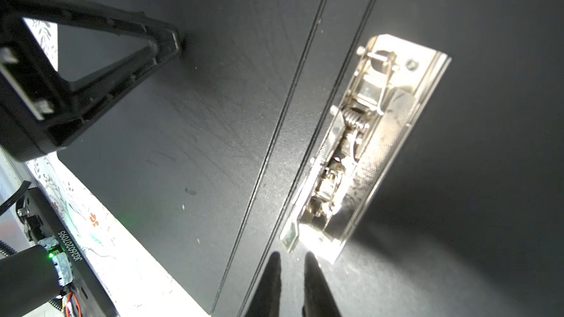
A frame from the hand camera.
Q: How far must you still advance to be level with the metal clip? Answer in millimetres. Roughly is fine.
A: Estimated 19 mm.
Q: Is the gripper more to the left than the metal clip is?
A: Yes
Q: Determine, in the wrist camera frame, whether the TCP must shift up or down to point straight at the metal clip.
A: Go up.
